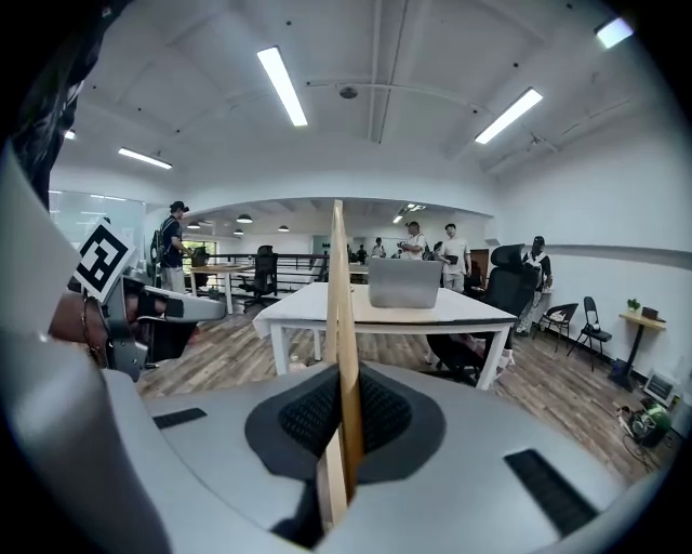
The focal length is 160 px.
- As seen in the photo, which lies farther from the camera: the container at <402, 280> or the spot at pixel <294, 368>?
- The farther one is the spot at pixel <294, 368>.
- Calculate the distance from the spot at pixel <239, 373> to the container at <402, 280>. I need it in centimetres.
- Somewhere around 161.7 cm.
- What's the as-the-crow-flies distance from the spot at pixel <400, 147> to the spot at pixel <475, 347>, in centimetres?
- roughly 401.6 cm
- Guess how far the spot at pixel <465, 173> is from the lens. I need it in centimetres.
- It's about 296.7 cm away.
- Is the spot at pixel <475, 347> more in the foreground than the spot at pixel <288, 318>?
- no
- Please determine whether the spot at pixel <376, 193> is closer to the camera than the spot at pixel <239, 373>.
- no
